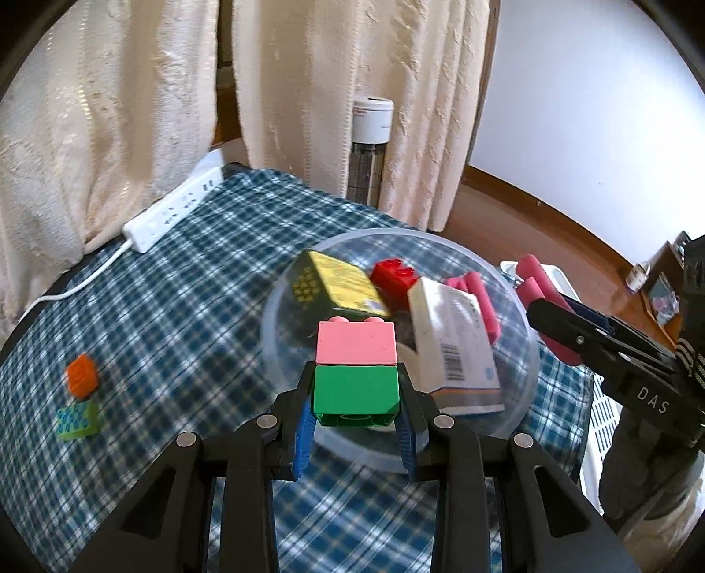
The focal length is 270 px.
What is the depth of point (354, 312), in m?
0.180
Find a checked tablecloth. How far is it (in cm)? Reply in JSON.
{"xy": [185, 282], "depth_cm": 25.3}
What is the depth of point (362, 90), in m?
0.607
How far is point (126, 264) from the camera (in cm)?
27.1
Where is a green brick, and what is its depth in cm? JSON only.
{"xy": [356, 392], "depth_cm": 9.4}
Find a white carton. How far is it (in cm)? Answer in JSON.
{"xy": [456, 342], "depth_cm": 17.6}
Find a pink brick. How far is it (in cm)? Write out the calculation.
Location: (356, 347)
Edge pixels: (317, 341), (395, 342)
Size in the image = √((395 − 317)² + (342 − 341)²) = 78 px
Actual size ≈ 3.1 cm
Depth = focal length × actual size ÷ size in the image = 270 × 3.1 ÷ 78 = 10.7 cm
